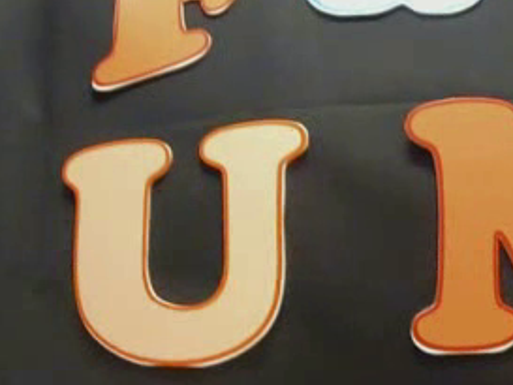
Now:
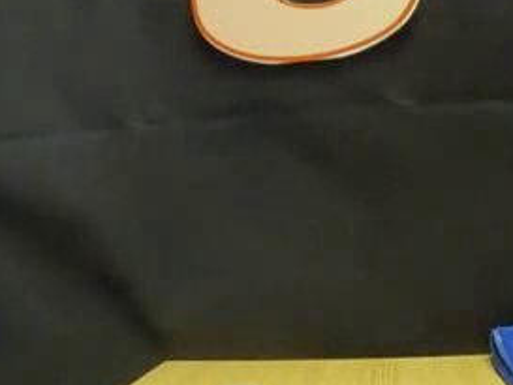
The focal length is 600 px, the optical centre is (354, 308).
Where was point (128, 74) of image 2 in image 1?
[20, 350]
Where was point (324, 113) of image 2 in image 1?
out of view
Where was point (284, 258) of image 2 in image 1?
out of view
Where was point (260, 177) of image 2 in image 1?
out of view
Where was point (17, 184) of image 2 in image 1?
out of view
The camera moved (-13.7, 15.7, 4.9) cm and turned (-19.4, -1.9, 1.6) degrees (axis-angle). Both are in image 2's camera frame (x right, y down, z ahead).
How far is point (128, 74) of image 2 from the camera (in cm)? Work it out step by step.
Same point in image 1: (20, 350)
Lens distortion: too large to triangulate
Depth ≈ 62.8 cm
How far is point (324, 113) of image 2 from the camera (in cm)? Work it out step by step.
Same point in image 1: out of view, so can't triangulate
Depth ≈ 64.1 cm
